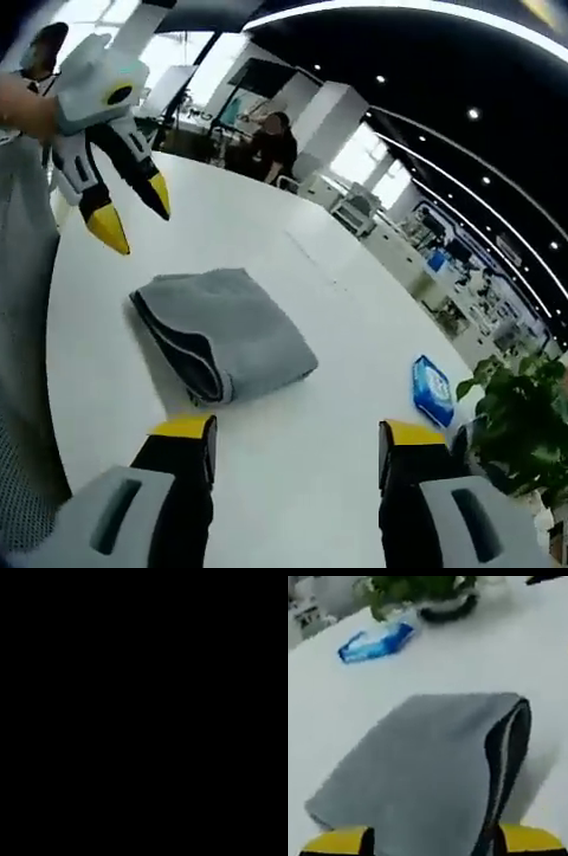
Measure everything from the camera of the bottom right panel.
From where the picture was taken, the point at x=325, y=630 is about 108.2 cm away.
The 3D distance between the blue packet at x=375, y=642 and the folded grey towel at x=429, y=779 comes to 45.3 cm.
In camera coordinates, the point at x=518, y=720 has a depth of 24.1 cm.
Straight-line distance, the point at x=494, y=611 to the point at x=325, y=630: 74.8 cm.
